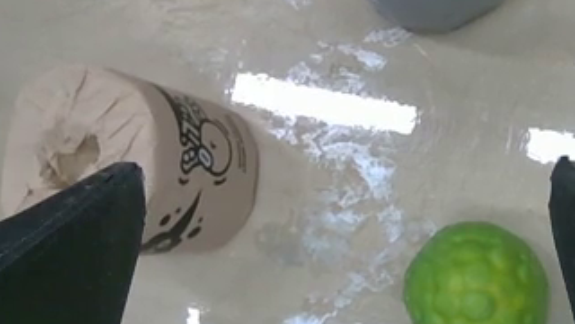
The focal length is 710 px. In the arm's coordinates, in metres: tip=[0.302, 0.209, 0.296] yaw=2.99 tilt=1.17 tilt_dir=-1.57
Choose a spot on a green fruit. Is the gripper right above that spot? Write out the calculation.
Green fruit: pixel (477, 279)
Where the gripper would land: (495, 242)
Offset right in the picture ≈ -0.008 m
Offset up in the picture ≈ -0.018 m
Picture right, in the arm's axes = (cos(yaw), sin(yaw)) = (cos(2.99), sin(2.99)) = (-0.989, 0.151)
Picture up, in the arm's axes = (-sin(yaw), cos(yaw)) = (-0.151, -0.989)
Move = offset right × picture right + offset up × picture up = -0.008 × (-0.989, 0.151) + (-0.018) × (-0.151, -0.989) = (0.011, 0.017) m
Goal = tip + move = (0.302, 0.209) + (0.011, 0.017) = (0.313, 0.226) m
Distance to move = √(0.011² + 0.017²) = 0.02025 m
Lined up (within 0.02 m)? 0.02025 ≥ 0.02, so no
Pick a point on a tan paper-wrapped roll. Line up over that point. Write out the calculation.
Tan paper-wrapped roll: pixel (81, 117)
Where the gripper would land: (495, 242)
Offset right in the picture ≈ -0.205 m
Offset up in the picture ≈ 0.064 m
Picture right, in the arm's axes = (cos(yaw), sin(yaw)) = (cos(2.99), sin(2.99)) = (-0.989, 0.151)
Picture up, in the arm's axes = (-sin(yaw), cos(yaw)) = (-0.151, -0.989)
Move = offset right × picture right + offset up × picture up = -0.205 × (-0.989, 0.151) + 0.064 × (-0.151, -0.989) = (0.193, -0.094) m
Goal = tip + move = (0.302, 0.209) + (0.193, -0.094) = (0.495, 0.115) m
Distance to move = √(0.193² + (-0.094)²) = 0.215 m
Lined up before moving (within 0.02 m)? 0.215 ≥ 0.02, so no
